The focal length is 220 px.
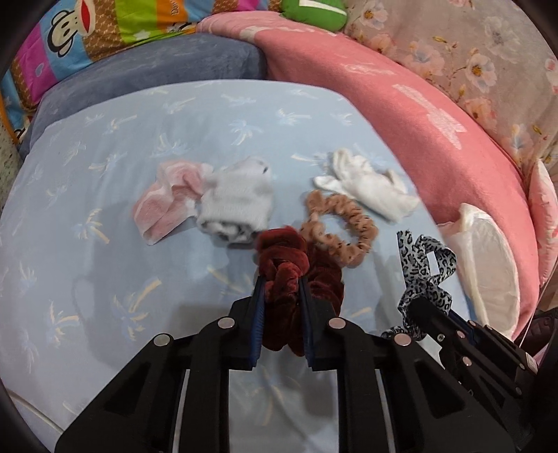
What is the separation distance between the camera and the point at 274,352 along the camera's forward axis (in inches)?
5.25

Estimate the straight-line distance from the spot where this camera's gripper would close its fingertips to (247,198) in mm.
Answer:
59

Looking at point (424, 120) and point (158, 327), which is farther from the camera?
point (424, 120)

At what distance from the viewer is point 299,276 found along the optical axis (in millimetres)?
111

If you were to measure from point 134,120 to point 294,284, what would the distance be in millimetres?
298

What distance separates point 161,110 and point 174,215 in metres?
0.195

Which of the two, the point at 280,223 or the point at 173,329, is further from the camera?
the point at 280,223

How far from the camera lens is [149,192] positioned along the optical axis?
150mm

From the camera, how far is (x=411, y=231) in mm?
218

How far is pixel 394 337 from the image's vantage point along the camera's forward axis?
6.4 cm

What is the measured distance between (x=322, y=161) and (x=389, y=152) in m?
0.140

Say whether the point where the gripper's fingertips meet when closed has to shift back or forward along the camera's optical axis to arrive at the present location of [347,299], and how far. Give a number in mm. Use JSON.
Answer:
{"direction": "forward", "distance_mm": 33}

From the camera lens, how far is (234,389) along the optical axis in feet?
0.373

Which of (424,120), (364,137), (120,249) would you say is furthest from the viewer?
(424,120)

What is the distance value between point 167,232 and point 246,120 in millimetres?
175

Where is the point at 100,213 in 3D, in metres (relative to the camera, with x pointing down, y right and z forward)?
(-0.013, -0.175, 0.148)

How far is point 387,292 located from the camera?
0.173 meters

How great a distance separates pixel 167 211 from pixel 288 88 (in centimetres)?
30.6

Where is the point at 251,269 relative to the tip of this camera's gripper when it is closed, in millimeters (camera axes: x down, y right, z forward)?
(-3, -24, 30)

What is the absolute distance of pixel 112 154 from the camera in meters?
0.183

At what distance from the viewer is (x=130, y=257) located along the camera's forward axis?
140mm

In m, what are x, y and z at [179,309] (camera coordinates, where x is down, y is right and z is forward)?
(0.059, -0.075, 0.133)

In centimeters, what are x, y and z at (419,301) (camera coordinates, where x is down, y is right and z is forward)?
(5.2, 9.6, 12.3)

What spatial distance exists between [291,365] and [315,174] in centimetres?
18.5

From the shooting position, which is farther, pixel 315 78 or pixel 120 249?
pixel 315 78

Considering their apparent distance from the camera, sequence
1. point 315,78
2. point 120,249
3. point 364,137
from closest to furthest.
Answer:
point 120,249 < point 364,137 < point 315,78

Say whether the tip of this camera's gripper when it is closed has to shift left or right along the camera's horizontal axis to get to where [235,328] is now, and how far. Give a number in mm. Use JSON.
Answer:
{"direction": "left", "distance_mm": 18}
